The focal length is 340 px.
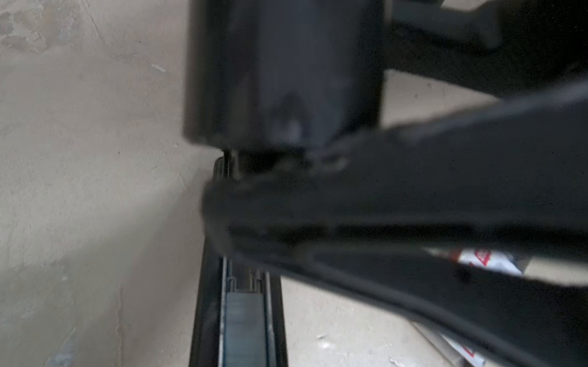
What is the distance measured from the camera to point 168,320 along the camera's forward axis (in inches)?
6.37

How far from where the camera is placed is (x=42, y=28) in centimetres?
18.2

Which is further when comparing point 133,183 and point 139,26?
point 139,26

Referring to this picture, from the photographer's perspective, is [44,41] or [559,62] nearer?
[559,62]

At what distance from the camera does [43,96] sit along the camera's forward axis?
0.172 metres

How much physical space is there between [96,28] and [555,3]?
212 millimetres

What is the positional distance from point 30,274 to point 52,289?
1.3cm

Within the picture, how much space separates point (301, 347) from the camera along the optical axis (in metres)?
0.181

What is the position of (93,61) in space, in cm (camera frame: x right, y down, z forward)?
(-11.8, -6.7, 18.7)

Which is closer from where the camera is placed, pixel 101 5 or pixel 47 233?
pixel 47 233

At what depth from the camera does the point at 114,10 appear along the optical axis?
0.658 ft

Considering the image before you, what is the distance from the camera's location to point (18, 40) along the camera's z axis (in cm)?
17.6

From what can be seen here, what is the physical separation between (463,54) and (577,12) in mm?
21

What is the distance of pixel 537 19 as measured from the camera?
0.088 m

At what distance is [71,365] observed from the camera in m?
0.142

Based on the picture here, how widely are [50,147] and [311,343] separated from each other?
0.172 meters

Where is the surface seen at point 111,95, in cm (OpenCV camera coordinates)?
(-10.6, -4.7, 18.5)

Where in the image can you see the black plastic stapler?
(206,331)
